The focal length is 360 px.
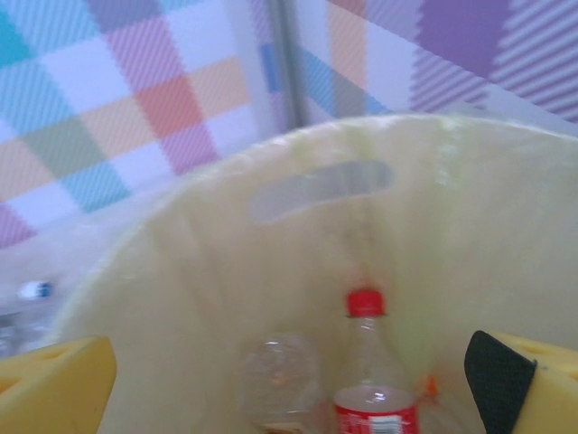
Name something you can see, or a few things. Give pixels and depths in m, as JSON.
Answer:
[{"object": "bin", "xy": [200, 289], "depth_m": 0.202}, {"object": "red-capped bottle", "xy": [369, 371], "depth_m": 0.271}]

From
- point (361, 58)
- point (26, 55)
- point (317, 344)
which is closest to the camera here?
point (317, 344)

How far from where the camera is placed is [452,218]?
8.23 inches

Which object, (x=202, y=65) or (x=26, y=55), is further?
(x=202, y=65)

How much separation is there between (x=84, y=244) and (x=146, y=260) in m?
0.496

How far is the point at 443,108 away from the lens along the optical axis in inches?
13.10

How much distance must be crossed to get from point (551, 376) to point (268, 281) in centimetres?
18.9

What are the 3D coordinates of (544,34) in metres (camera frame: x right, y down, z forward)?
(0.164, -0.116, 0.223)

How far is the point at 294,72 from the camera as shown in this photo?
60.3cm

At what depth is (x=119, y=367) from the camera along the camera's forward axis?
155 millimetres

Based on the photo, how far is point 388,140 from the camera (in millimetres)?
191

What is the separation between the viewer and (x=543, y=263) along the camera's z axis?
0.186 meters

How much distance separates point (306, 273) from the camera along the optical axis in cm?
26.1

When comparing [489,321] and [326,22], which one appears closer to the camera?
[489,321]

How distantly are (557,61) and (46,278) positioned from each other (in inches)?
26.11

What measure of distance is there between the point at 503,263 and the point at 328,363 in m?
0.151

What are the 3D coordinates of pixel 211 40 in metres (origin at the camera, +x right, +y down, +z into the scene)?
(-0.113, -0.275, 0.545)

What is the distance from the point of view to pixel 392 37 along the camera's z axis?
357mm
